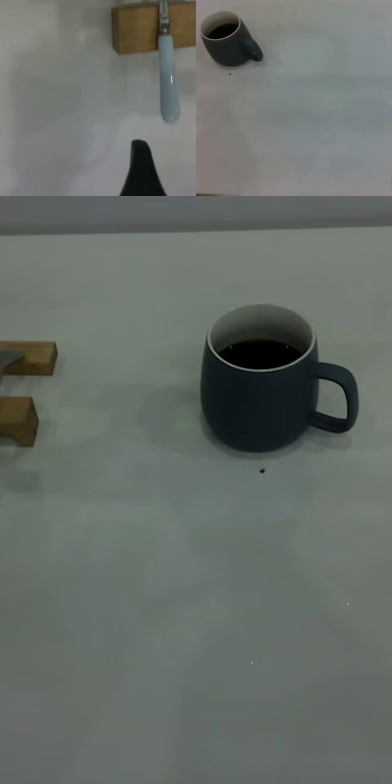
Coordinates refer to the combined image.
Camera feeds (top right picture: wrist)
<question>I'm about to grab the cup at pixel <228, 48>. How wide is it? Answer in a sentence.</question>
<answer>The physical width of the cup at pixel <228, 48> comes out to 96 mm.</answer>
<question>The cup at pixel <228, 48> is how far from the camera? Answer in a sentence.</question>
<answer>The range from the camera to the cup at pixel <228, 48> is 527 mm.</answer>
